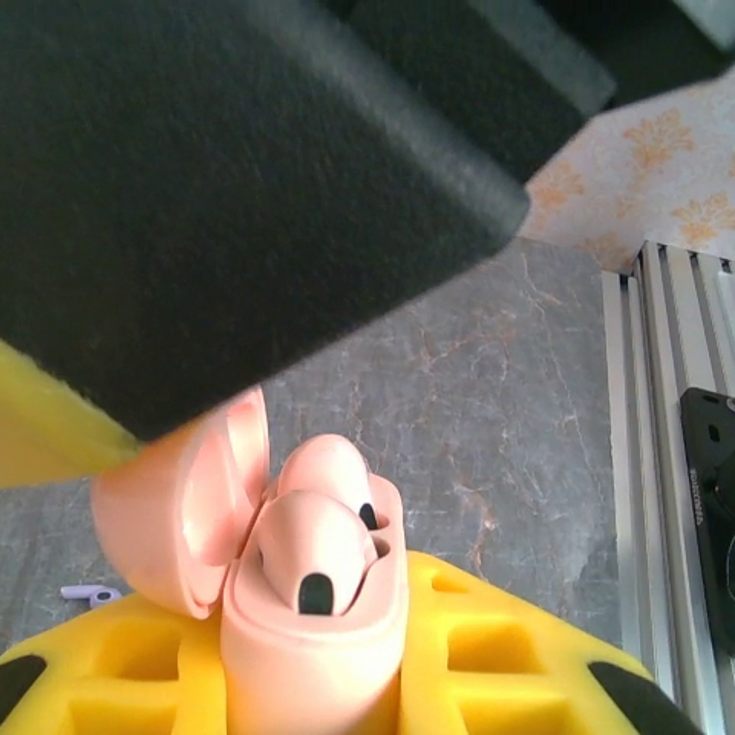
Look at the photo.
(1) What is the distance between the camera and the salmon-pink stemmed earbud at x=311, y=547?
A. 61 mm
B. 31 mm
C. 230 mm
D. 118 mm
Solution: A
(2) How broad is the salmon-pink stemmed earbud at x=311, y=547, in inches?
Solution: 0.5 in.
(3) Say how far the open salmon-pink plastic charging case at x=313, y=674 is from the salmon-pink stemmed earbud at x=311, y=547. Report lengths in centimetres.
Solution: 1.2 cm.
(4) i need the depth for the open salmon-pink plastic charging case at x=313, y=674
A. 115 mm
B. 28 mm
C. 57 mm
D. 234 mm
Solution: C
